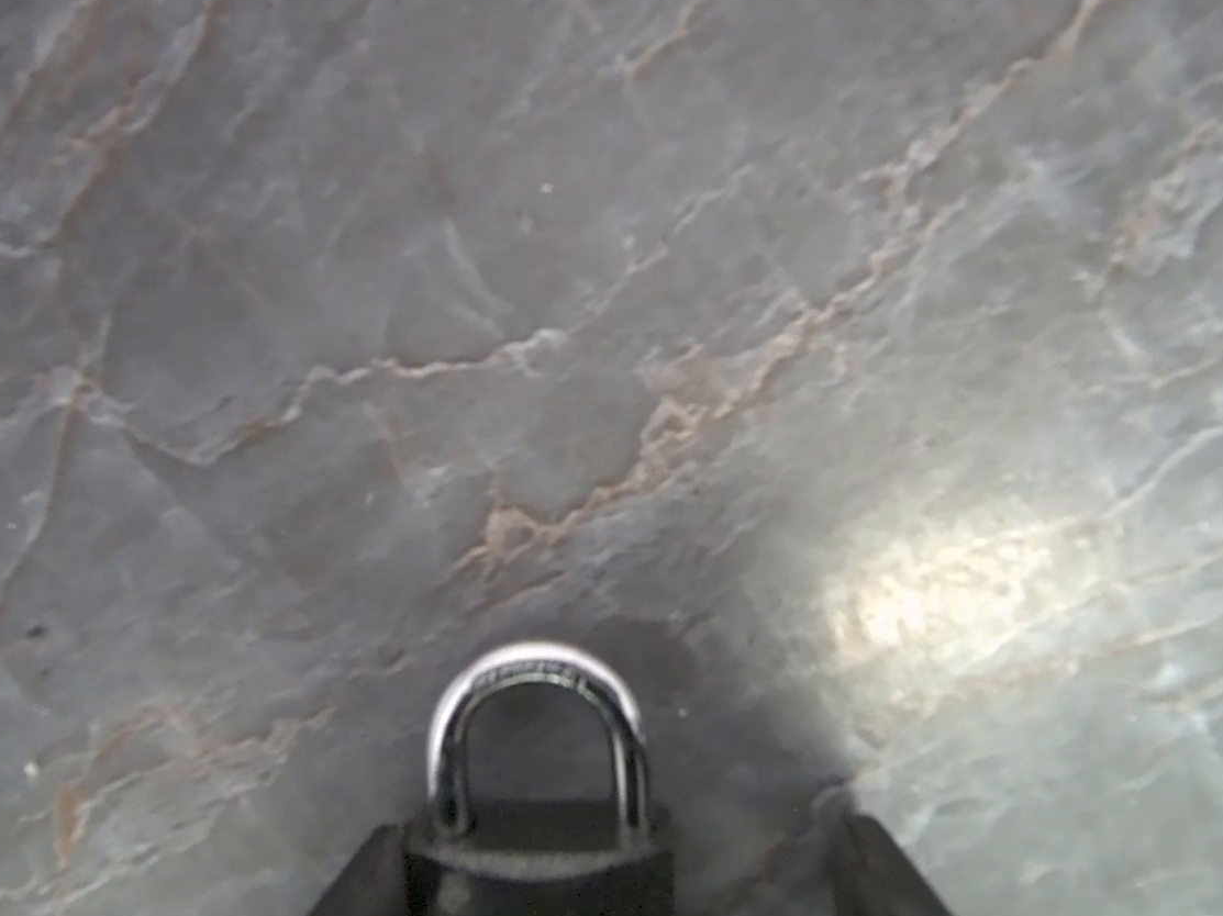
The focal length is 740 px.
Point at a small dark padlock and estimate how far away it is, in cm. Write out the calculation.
Position in the image: (535, 881)
Endpoints: (408, 864), (672, 863)
Size in the image = sqrt((672 - 408)^2 + (864 - 863)^2) = 264 px
Actual size: about 3.1 cm
Depth = focal length * actual size / size in the image = 740 * 3.1 / 264 = 8.7 cm
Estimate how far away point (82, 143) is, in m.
0.085
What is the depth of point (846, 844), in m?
0.090
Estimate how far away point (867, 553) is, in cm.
9.1
